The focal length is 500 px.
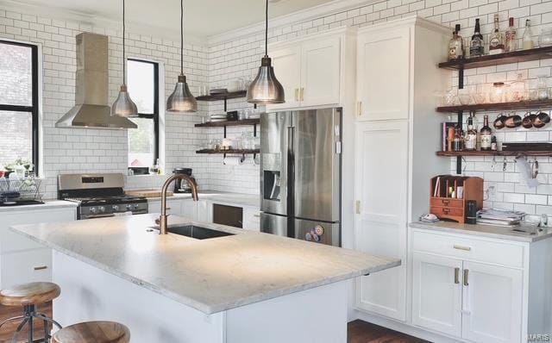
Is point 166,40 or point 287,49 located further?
point 166,40

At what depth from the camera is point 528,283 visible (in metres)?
3.26

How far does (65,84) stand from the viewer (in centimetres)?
559

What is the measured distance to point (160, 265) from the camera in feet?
7.70

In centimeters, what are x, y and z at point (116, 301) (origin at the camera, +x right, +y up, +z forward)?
(-93, -75, 290)

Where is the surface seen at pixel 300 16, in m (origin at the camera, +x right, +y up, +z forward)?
(0.27, 1.71, 5.52)

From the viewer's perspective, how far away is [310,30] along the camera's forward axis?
550 cm

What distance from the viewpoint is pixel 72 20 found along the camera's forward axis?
557cm

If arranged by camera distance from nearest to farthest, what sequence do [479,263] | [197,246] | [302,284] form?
[302,284] < [197,246] < [479,263]

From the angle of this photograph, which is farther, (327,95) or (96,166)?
(96,166)

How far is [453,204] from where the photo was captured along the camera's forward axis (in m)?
3.90

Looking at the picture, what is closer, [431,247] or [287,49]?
[431,247]

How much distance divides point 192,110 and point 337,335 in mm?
1835

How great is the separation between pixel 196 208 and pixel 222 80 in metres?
1.83

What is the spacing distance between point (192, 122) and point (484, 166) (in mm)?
3999

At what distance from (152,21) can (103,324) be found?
14.4 ft

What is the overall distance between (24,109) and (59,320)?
109 inches

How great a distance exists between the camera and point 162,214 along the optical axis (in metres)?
3.23

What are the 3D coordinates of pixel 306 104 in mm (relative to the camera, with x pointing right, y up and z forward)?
(278, 608, 4551)

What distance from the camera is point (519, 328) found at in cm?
332

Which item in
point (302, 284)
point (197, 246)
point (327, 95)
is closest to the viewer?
point (302, 284)

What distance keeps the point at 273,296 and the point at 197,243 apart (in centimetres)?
109

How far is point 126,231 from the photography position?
131 inches
